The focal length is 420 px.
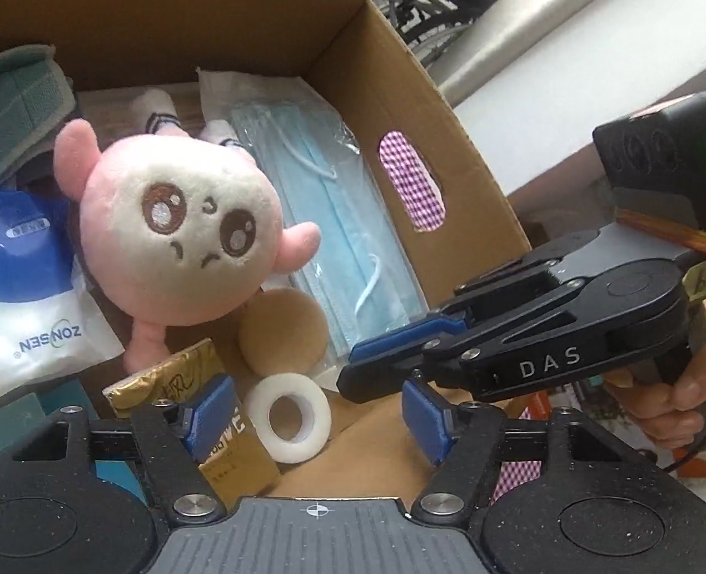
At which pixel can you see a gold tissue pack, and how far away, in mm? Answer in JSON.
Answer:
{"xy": [243, 465], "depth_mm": 161}

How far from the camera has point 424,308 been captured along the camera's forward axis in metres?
0.288

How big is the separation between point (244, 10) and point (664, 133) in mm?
228

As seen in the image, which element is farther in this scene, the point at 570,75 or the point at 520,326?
the point at 570,75

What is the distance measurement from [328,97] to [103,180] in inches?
8.26

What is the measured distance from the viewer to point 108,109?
190 millimetres

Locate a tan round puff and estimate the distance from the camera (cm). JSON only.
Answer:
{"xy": [284, 335], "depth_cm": 21.6}

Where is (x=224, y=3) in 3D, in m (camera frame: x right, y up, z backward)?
(-0.070, 0.163, -0.191)

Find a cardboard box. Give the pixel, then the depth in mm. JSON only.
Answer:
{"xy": [373, 59], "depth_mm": 264}

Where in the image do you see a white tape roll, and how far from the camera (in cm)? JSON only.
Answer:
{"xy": [291, 417], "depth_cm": 20.7}

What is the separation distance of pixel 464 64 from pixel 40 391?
1042 mm

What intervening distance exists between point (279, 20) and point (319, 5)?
3.0 cm

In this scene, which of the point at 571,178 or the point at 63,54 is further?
the point at 571,178

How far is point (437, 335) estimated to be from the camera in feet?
0.580

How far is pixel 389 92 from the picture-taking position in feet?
0.874

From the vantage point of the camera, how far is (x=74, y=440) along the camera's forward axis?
0.222 feet

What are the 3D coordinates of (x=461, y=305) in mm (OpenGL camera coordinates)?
(51, -9, -191)

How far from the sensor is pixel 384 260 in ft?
0.909

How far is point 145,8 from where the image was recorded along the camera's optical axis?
0.535ft

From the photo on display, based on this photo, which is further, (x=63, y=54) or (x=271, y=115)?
(x=271, y=115)

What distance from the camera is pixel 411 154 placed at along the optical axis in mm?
272
